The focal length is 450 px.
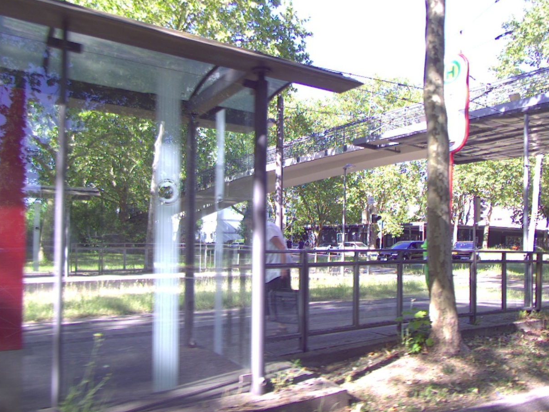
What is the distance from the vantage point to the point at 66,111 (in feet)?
8.99

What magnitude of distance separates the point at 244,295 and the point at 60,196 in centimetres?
133

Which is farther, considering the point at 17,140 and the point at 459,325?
the point at 459,325

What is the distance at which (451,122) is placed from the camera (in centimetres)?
645

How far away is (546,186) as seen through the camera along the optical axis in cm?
5308

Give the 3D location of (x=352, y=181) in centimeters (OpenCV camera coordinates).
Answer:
(1035, -310, 6021)

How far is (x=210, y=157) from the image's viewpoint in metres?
3.86

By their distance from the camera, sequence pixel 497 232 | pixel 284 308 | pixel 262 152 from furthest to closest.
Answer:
1. pixel 497 232
2. pixel 284 308
3. pixel 262 152

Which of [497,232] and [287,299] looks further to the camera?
[497,232]

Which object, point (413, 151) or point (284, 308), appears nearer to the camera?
point (284, 308)

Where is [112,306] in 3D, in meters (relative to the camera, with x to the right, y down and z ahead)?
(-3.07, 1.82, 8.31)

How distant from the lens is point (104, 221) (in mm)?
36083

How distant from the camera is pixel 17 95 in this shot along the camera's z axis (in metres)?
2.71

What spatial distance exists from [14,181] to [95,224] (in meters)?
35.8

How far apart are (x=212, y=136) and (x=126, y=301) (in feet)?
18.8

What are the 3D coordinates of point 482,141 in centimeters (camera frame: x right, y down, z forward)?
(807, -240, 1769)

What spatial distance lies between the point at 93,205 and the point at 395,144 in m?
34.7

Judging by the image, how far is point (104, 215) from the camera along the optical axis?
119 feet

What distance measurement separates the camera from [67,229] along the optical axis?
8.43 feet

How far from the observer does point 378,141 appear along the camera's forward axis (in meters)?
19.2

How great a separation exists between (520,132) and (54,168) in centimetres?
665

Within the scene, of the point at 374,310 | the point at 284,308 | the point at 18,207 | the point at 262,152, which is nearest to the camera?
the point at 18,207

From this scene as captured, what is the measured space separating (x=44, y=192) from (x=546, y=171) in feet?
192
